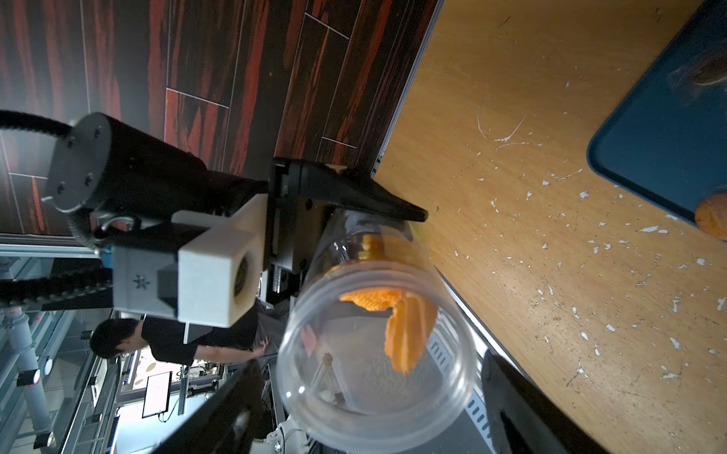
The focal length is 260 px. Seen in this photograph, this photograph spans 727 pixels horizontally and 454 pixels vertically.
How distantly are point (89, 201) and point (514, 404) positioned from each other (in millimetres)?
203

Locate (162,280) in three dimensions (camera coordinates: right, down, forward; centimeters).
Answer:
(-7.1, 1.8, 9.2)

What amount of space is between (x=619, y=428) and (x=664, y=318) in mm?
128

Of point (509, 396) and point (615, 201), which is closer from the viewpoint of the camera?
point (509, 396)

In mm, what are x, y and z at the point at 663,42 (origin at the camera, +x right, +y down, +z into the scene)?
(337, -194, 278)

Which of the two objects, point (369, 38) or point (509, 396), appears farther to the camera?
point (369, 38)

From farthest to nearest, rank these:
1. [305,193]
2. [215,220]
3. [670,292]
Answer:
[670,292] > [305,193] > [215,220]

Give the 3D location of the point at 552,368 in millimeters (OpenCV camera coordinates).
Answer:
(256, 179, 341)

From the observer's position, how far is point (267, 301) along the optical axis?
0.607 ft

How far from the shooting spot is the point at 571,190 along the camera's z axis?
33.9cm

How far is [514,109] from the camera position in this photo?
413 mm

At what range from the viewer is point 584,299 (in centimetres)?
32.0

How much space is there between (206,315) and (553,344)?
0.419 meters

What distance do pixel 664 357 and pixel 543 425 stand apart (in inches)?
13.34

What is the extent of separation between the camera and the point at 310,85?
62.3cm

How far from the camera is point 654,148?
0.903ft

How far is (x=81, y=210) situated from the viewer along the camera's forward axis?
13.8 cm

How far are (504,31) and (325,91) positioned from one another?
396 millimetres

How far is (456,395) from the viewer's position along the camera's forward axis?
0.083 m

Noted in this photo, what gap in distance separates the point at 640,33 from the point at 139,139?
0.505 m

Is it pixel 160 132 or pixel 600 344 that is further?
pixel 160 132

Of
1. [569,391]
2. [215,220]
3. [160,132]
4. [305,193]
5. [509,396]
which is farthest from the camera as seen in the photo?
[160,132]

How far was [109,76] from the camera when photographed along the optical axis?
484 mm
